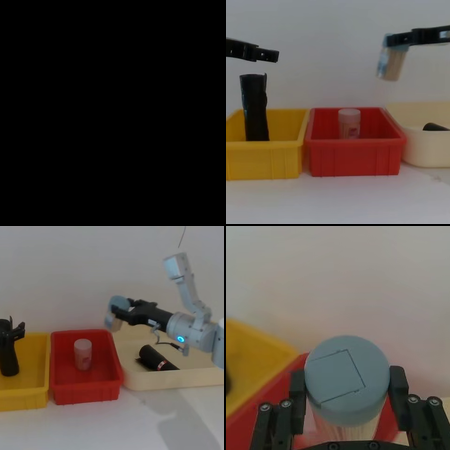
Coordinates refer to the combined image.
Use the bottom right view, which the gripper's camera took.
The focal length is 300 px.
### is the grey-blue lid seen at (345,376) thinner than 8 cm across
Yes

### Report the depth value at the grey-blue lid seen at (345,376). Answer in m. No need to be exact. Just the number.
0.16

